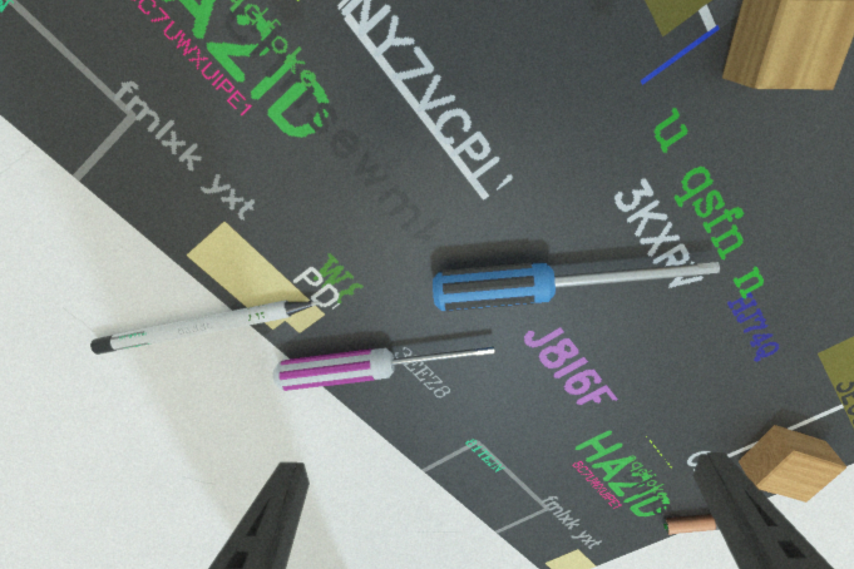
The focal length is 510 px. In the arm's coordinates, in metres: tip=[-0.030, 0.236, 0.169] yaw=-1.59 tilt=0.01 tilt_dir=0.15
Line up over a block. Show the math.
Block: at (793, 40)
Going straight down, the gripper lands at: (477, 246)
Gap right in the picture ≈ 0.106 m
Gap up in the picture ≈ 0.087 m
Picture right, in the arm's axes = (cos(yaw), sin(yaw)) = (cos(-1.59), sin(-1.59)) = (-0.019, -1.000)
Picture up, in the arm's axes = (-sin(yaw), cos(yaw)) = (1.000, -0.019)
Move = gap right × picture right + gap up × picture up = 0.106 × (-0.019, -1.000) + 0.087 × (1.000, -0.019) = (0.085, -0.108) m
Goal = tip + move = (-0.030, 0.236) + (0.085, -0.108) = (0.055, 0.128) m
Distance to move = √(0.085² + (-0.108)²) = 0.137 m
Already lined up (within 0.02 m)? 0.137 ≥ 0.02, so no
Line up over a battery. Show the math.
Battery: at (690, 524)
Going straight down, the gripper lands at: (477, 246)
Gap right in the picture ≈ 0.143 m
Gap up in the picture ≈ -0.208 m
Picture right, in the arm's axes = (cos(yaw), sin(yaw)) = (cos(-1.59), sin(-1.59)) = (-0.019, -1.000)
Picture up, in the arm's axes = (-sin(yaw), cos(yaw)) = (1.000, -0.019)
Move = gap right × picture right + gap up × picture up = 0.143 × (-0.019, -1.000) + (-0.208) × (1.000, -0.019) = (-0.211, -0.139) m
Goal = tip + move = (-0.030, 0.236) + (-0.211, -0.139) = (-0.241, 0.097) m
Distance to move = √((-0.211)² + (-0.139)²) = 0.253 m
Already lined up (within 0.02 m)? 0.253 ≥ 0.02, so no
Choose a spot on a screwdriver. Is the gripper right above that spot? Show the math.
Screwdriver: at (534, 283)
Going straight down, the gripper lands at: (477, 246)
Gap right in the picture ≈ 0.025 m
Gap up in the picture ≈ -0.011 m
Picture right, in the arm's axes = (cos(yaw), sin(yaw)) = (cos(-1.59), sin(-1.59)) = (-0.019, -1.000)
Picture up, in the arm's axes = (-sin(yaw), cos(yaw)) = (1.000, -0.019)
Move = gap right × picture right + gap up × picture up = 0.025 × (-0.019, -1.000) + (-0.011) × (1.000, -0.019) = (-0.011, -0.025) m
Goal = tip + move = (-0.030, 0.236) + (-0.011, -0.025) = (-0.041, 0.211) m
Distance to move = √((-0.011)² + (-0.025)²) = 0.027 m
Lined up (within 0.02 m)? 0.027 ≥ 0.02, so no
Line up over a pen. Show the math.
Pen: at (200, 326)
Going straight down, the gripper lands at: (477, 246)
Gap right in the picture ≈ -0.142 m
Gap up in the picture ≈ -0.036 m
Picture right, in the arm's axes = (cos(yaw), sin(yaw)) = (cos(-1.59), sin(-1.59)) = (-0.019, -1.000)
Picture up, in the arm's axes = (-sin(yaw), cos(yaw)) = (1.000, -0.019)
Move = gap right × picture right + gap up × picture up = -0.142 × (-0.019, -1.000) + (-0.036) × (1.000, -0.019) = (-0.033, 0.143) m
Goal = tip + move = (-0.030, 0.236) + (-0.033, 0.143) = (-0.063, 0.379) m
Distance to move = √((-0.033)² + 0.143²) = 0.147 m
Already lined up (within 0.02 m)? 0.147 ≥ 0.02, so no
